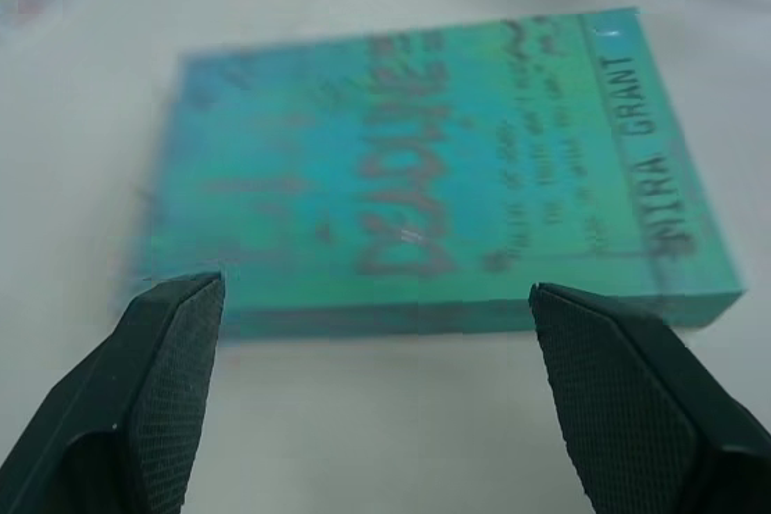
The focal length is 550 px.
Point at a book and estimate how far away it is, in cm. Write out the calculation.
Location: (379, 182)
Endpoints: (155, 182), (693, 167)
Size in the image = sqrt((693 - 155)**2 + (182 - 167)**2) = 538 px
True size ~ 23.7 cm
Distance from the camera = focal length * true size / size in the image = 550 * 23.7 / 538 = 24.2 cm
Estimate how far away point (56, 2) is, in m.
0.42
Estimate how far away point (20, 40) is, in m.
0.42
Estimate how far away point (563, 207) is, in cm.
21.9
